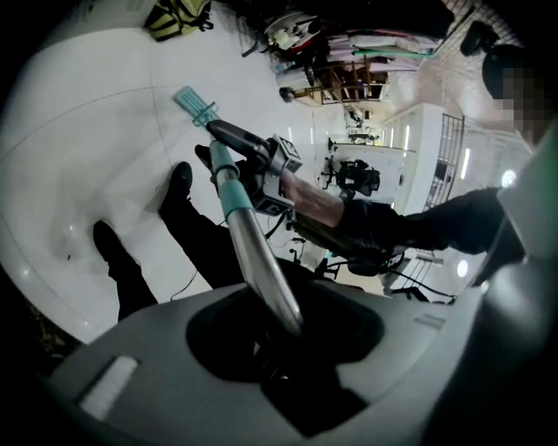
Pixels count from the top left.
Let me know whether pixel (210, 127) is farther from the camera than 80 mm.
Yes.
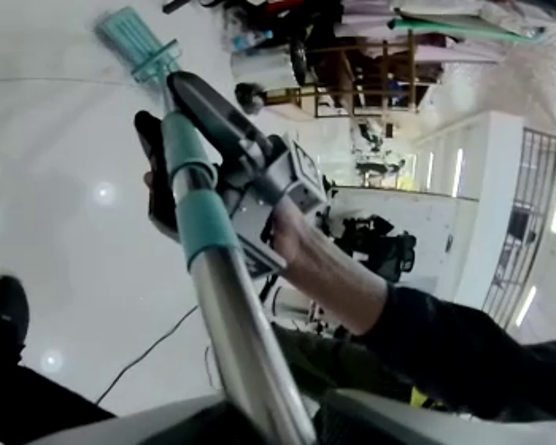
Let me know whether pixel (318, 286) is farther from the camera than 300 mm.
No.
